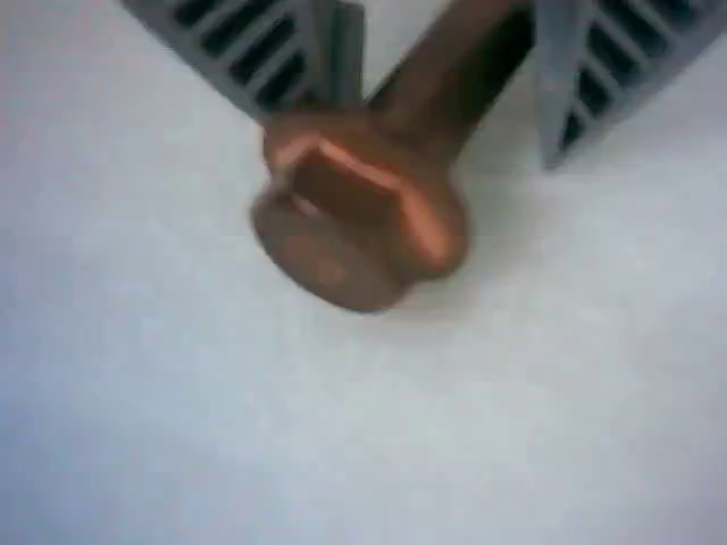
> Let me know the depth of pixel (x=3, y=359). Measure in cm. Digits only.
12
